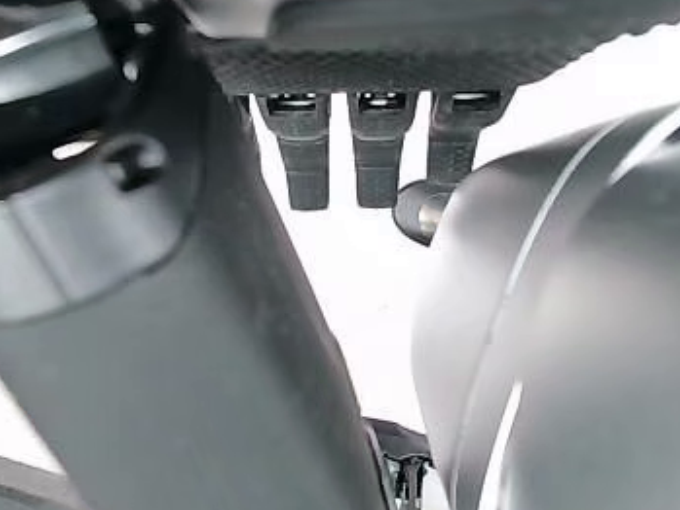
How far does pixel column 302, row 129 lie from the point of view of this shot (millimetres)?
Approx. 128 mm.
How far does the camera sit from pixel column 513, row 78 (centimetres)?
Approx. 8.5 cm.
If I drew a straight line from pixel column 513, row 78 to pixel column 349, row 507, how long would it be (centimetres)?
Approx. 6.3 cm.
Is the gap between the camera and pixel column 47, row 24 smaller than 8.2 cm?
Yes.
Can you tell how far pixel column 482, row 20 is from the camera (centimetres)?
Approx. 6.5 cm.
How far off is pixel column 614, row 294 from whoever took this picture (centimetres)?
Approx. 8.4 cm.
